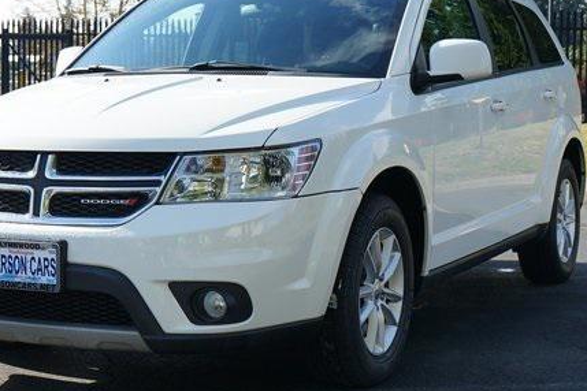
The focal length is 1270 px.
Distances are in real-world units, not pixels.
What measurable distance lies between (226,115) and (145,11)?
7.06 feet

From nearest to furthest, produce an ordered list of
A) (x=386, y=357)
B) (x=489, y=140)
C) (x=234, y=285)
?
(x=234, y=285) < (x=386, y=357) < (x=489, y=140)

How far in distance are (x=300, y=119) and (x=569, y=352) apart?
222 centimetres

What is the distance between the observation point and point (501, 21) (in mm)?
7629

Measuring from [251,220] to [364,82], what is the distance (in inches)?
48.1

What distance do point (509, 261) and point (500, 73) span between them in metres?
2.58

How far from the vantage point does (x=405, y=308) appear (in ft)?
19.1

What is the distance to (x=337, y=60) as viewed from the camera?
602 centimetres

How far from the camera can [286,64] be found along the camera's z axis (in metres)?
6.02

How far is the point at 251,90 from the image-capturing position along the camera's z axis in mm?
5505

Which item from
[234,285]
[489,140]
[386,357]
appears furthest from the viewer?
[489,140]

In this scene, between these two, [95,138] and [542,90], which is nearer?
[95,138]

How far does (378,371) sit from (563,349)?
4.46 ft

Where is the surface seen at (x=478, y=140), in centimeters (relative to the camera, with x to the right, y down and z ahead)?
(96, -29, 667)

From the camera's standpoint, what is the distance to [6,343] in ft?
20.3

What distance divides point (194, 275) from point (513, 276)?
14.8ft

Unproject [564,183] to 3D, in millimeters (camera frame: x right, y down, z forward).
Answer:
(1776, -77, 8442)

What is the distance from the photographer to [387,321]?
576 centimetres

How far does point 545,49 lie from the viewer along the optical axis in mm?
8248

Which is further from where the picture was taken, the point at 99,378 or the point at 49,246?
the point at 99,378

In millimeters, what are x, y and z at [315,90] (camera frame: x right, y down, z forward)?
(94, -451, 5490)

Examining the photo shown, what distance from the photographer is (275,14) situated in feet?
20.9
